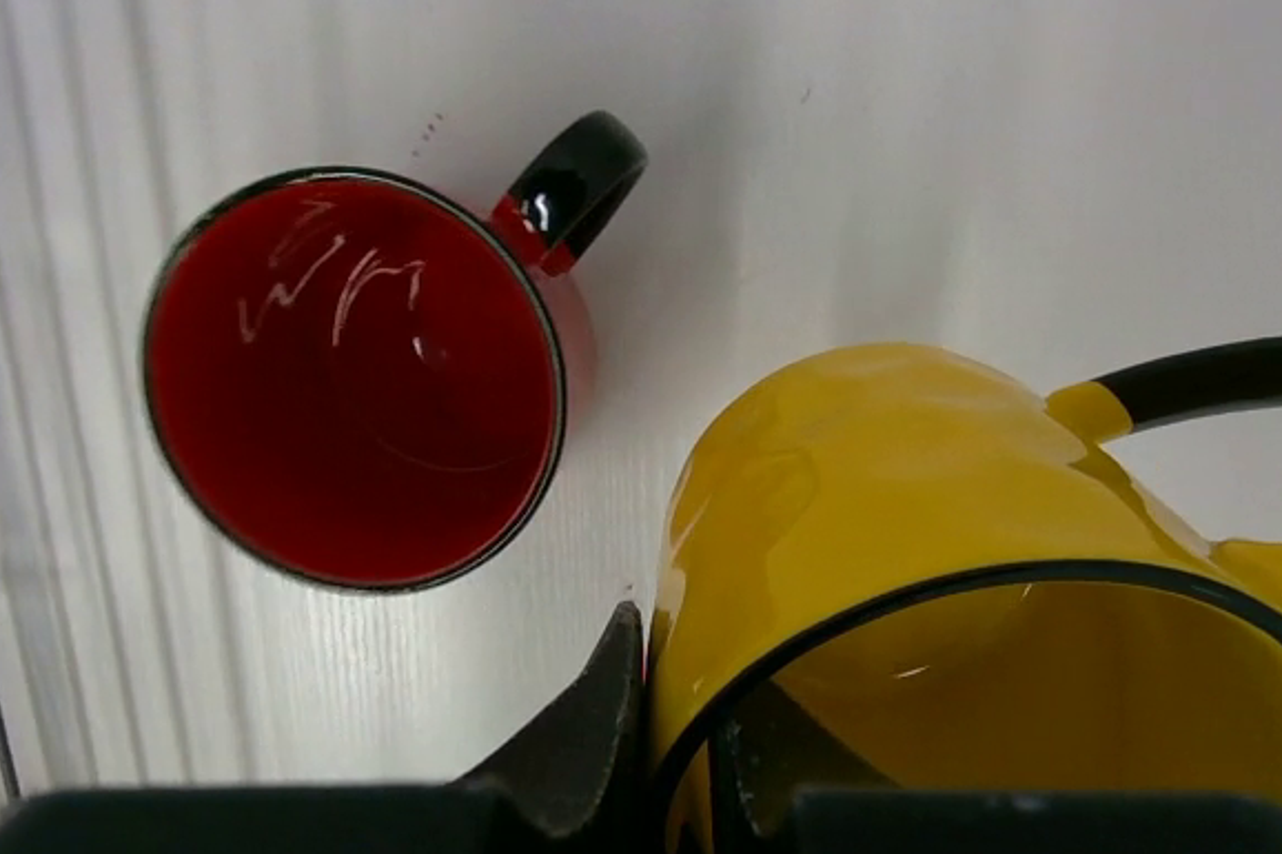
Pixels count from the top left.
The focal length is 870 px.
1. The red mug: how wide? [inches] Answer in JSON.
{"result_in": 4.2}
